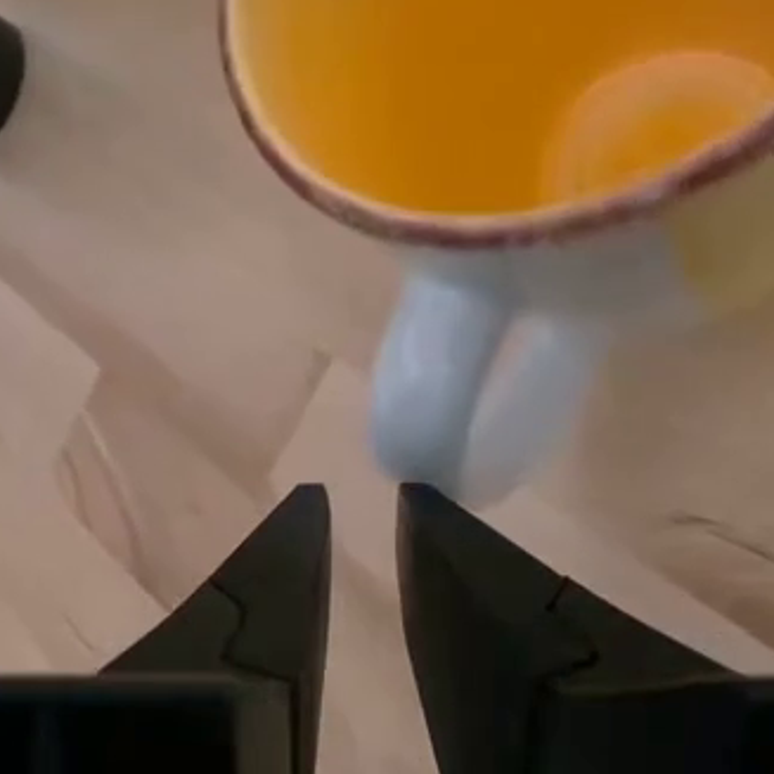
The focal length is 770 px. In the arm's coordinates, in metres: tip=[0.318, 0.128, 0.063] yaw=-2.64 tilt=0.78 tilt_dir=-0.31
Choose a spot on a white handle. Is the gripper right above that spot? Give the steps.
White handle: pixel (439, 401)
Where the gripper would land: (546, 514)
Offset right in the image ~ 0.008 m, ignoring height (the point only appears left of the landing spot because of the viewpoint)
Offset up in the image ~ 0.016 m
Image right, in the arm's axes = (cos(yaw), sin(yaw)) = (cos(-2.64), sin(-2.64)) = (-0.877, -0.481)
Image up, in the arm's axes = (-sin(yaw), cos(yaw)) = (0.481, -0.877)
Move = offset right * image right + offset up * image up = 0.008 * (-0.877, -0.481) + 0.016 * (0.481, -0.877) = (0.001, -0.018) m
Goal = tip + move = (0.318, 0.128) + (0.001, -0.018) = (0.319, 0.110) m
Distance to move = sqrt(0.001**2 + (-0.018)**2) = 0.018 m
Lined up (within 0.02 m)? 0.018 < 0.02, so yes
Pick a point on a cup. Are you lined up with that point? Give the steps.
Cup: pixel (592, 119)
Where the gripper would land: (546, 514)
Offset right in the image ~ 0.018 m
Offset up in the image ~ 0.088 m
Image right, in the arm's axes = (cos(yaw), sin(yaw)) = (cos(-2.64), sin(-2.64)) = (-0.877, -0.481)
Image up, in the arm's axes = (-sin(yaw), cos(yaw)) = (0.481, -0.877)
Move = offset right * image right + offset up * image up = 0.018 * (-0.877, -0.481) + 0.088 * (0.481, -0.877) = (0.027, -0.086) m
Goal = tip + move = (0.318, 0.128) + (0.027, -0.086) = (0.345, 0.042) m
Distance to move = sqrt(0.027**2 + (-0.086)**2) = 0.090 m
Lined up (within 0.02 m)? 0.090 >= 0.02, so no
